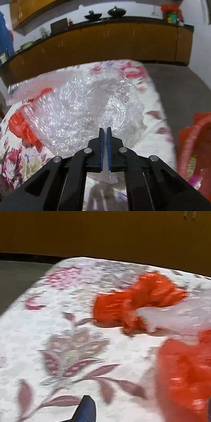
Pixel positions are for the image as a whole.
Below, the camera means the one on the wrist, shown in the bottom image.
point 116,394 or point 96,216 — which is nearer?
point 116,394

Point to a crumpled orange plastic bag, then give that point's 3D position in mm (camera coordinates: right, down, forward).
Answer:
[133, 305], at (32, -12, 277)

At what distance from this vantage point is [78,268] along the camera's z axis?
1.481 ft

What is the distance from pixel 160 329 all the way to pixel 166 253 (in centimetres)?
140.4

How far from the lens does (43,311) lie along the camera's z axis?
32.2 centimetres

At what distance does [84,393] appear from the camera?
20.9 centimetres

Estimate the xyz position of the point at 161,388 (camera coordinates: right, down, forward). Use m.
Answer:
(0.051, 0.068, 0.215)

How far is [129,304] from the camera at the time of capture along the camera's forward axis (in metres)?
0.28

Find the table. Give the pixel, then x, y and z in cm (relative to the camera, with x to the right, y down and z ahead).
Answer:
(5, 360), at (-10.8, 4.4, 23.9)

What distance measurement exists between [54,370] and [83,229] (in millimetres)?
1555

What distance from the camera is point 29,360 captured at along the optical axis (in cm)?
24.1

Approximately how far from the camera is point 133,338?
28.1 cm

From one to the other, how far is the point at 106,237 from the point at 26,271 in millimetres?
639

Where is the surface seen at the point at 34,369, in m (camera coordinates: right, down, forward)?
(-0.072, 0.051, 0.230)

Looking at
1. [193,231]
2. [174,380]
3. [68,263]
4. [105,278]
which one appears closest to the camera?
[174,380]

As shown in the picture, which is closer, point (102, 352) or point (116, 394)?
point (116, 394)

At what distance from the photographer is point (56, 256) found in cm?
179.2

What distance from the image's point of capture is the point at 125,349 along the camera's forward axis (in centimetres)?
26.3

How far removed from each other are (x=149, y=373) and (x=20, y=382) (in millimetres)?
128
